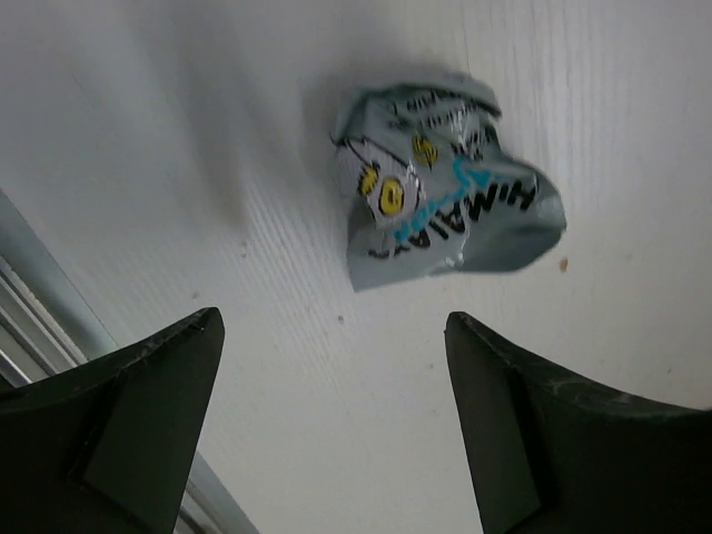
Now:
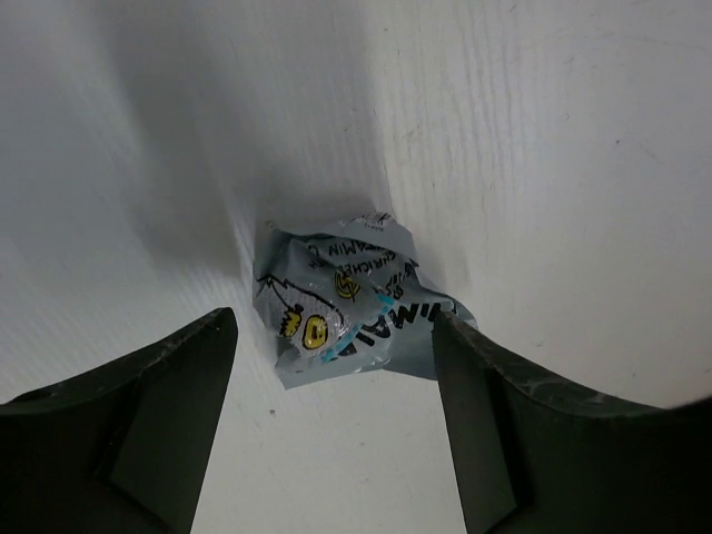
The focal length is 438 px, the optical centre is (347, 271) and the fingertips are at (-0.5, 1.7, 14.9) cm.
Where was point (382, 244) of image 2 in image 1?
[462, 95]
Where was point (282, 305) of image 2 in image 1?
[359, 162]
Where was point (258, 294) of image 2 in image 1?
[335, 157]
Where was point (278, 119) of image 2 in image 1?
out of view
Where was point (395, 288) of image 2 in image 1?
[476, 151]
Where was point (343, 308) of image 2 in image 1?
[420, 175]
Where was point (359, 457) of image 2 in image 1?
[427, 382]
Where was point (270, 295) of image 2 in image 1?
[347, 155]
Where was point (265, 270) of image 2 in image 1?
[343, 131]
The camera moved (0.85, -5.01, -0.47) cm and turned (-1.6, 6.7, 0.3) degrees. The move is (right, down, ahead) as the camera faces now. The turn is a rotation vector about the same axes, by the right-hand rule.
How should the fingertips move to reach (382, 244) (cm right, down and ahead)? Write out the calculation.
In image 1: (462, 95)
Lens distortion: small
Without the rotation = (462, 95) rotated by (1.6, -6.7, -0.3) degrees = (409, 84)
Disparity in y = 84 - 244 = -160 px
Pixels from centre = 84 - 271 = -187 px
Depth = (focal length · move down - pixels from centre · move ahead) / disparity = (438 · (-5.01) - (-187) · (-0.47)) / (-160) = (-2194.38 - 87.89) / (-160) = -2282.27 / (-160) = 14.3 cm
Right of the camera = (x - centre x) · depth / focal length = (382 - 347) · 14.3 / 438 = 1.1 cm
Down from the camera = (y - centre y) · depth / focal length = (244 - 271) · 14.3 / 438 = -0.9 cm
Offset = (right, down, depth) - fingertips = (1.1, -0.9, 14.3) - (-0.5, 1.7, 14.9) = (1.6, -2.6, -0.6) cm
Would the fingertips close on that exact spot? no
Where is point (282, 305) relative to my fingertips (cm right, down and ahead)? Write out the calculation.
In image 1: (359, 162)
Lens distortion: small
Without the rotation = (359, 162) rotated by (1.6, -6.7, -0.3) degrees = (307, 149)
Disparity in y = 149 - 305 = -156 px
Pixels from centre = 149 - 271 = -122 px
Depth = (focal length · move down - pixels from centre · move ahead) / disparity = (438 · (-5.01) - (-122) · (-0.47)) / (-156) = (-2194.38 - 57.34) / (-156) = -2251.72 / (-156) = 14.4 cm
Right of the camera = (x - centre x) · depth / focal length = (282 - 347) · 14.4 / 438 = -2.1 cm
Down from the camera = (y - centre y) · depth / focal length = (305 - 271) · 14.4 / 438 = 1.1 cm
Offset = (right, down, depth) - fingertips = (-2.1, 1.1, 14.4) - (-0.5, 1.7, 14.9) = (-1.6, -0.6, -0.5) cm
Would the fingertips close on that exact spot? yes
